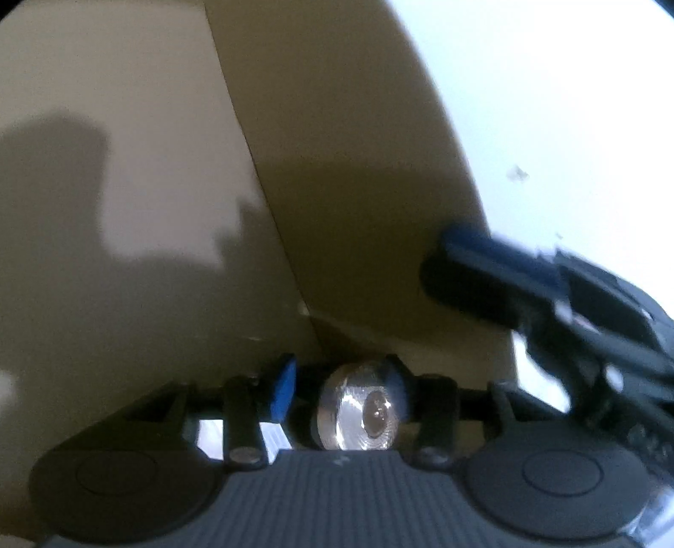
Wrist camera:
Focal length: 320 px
Give an estimate of the distance between the surface at 415,395 and the surface at 530,502.
A. 0.10 m
B. 0.06 m
-> B
Assess if the surface at 564,467 is at a larger distance from the camera than the surface at 415,395.
A. No
B. Yes
-> A
What is the direct line distance between the surface at 261,516 and the surface at 201,401?
A. 0.02 m
B. 0.03 m
C. 0.10 m
D. 0.05 m
-> D
Camera-to-surface at 213,497 range?
A. 0.05 m
B. 0.26 m
C. 0.15 m
D. 0.08 m
-> A
What distance separates the surface at 486,493 from the camera?
A. 0.03 m
B. 0.07 m
C. 0.05 m
-> C
Looking at this photo, is the surface at 201,401 or the surface at 261,516 farther from where the picture was taken?
A. the surface at 201,401
B. the surface at 261,516
-> A
Tell me how far into the scene the surface at 530,502 sits, measured from the camera. Measure in m. No need to be exact.
-> 0.04 m
Please give distance of the surface at 564,467 from the surface at 486,493.
A. 0.02 m
B. 0.04 m
-> A
